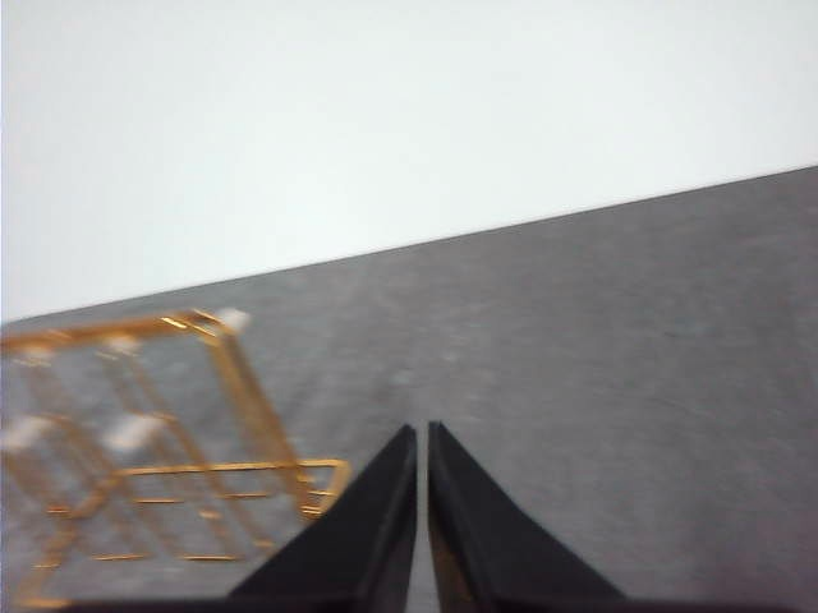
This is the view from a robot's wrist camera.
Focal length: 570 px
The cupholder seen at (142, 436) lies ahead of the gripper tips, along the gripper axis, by 5.8 in.
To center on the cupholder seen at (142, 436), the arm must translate left.
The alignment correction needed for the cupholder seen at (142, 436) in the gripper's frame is 5.6 in to the left and 3.9 in down.
